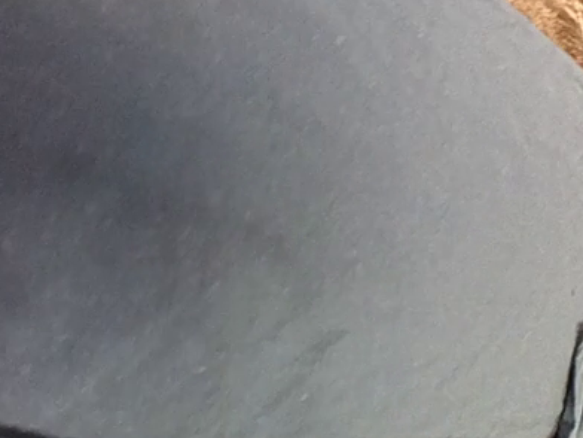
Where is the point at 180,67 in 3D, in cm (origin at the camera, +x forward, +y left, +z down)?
(15.8, 3.5, -4.9)

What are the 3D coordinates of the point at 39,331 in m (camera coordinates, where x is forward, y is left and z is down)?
(0.139, 0.076, 0.034)

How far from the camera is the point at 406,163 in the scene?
213 mm

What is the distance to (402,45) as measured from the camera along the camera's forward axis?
0.684 ft

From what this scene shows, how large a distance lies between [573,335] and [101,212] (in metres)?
0.318

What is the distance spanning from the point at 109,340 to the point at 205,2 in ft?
0.380

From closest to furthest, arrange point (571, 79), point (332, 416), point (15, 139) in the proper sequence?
1. point (15, 139)
2. point (332, 416)
3. point (571, 79)

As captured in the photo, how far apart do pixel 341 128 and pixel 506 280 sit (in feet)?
0.447

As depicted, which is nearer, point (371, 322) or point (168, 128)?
point (168, 128)

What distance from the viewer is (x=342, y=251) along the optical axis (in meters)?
0.198

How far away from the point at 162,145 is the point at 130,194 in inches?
0.74

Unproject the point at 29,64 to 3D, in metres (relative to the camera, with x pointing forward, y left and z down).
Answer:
(0.132, 0.077, -0.047)

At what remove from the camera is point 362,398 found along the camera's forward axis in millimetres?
210

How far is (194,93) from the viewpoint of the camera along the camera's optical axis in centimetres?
16.2

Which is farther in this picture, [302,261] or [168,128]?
[302,261]

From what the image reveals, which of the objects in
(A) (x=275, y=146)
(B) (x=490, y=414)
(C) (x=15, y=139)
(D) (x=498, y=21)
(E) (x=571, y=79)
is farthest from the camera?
(E) (x=571, y=79)

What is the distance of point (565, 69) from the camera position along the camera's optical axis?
28.5 centimetres

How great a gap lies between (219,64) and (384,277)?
109 millimetres

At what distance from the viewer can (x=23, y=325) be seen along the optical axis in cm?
13.6

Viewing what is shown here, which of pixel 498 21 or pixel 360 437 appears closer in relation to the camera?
pixel 360 437

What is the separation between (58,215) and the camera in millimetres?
141

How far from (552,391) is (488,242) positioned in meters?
0.145

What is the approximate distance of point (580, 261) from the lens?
0.312 meters
